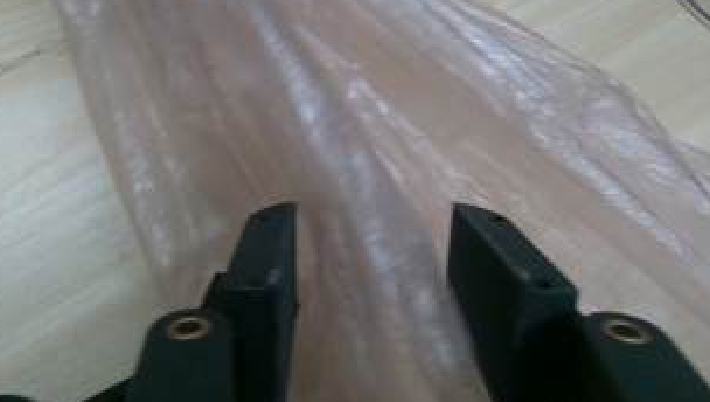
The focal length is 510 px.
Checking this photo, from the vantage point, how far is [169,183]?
0.106 meters

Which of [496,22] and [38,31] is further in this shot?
[496,22]

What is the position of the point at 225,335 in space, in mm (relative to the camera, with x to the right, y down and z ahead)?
(-17, 17, 64)

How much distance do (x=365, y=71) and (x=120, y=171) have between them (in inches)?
2.91

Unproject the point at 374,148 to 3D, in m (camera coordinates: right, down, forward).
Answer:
(0.005, -0.014, 0.134)

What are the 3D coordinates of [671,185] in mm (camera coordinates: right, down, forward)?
(103, -5, 170)

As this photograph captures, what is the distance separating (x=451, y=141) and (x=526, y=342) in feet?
0.280

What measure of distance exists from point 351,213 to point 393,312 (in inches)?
0.95

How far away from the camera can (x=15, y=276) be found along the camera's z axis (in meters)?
0.110

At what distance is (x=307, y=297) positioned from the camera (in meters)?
0.106

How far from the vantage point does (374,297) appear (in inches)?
4.16

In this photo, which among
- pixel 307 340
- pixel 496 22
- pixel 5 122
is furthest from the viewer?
pixel 496 22

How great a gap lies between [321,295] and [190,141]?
0.046 m

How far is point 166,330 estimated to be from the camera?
65mm

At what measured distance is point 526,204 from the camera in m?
0.149

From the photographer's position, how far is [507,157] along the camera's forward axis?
15.7 centimetres

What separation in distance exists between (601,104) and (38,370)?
18.1 cm

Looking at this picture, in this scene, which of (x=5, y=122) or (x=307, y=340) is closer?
(x=307, y=340)

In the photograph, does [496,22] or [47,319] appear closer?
[47,319]

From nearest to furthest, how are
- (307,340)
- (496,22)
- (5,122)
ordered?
(307,340) → (5,122) → (496,22)

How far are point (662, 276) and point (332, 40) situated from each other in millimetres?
119

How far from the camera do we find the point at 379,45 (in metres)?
0.157

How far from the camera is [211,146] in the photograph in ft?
0.377
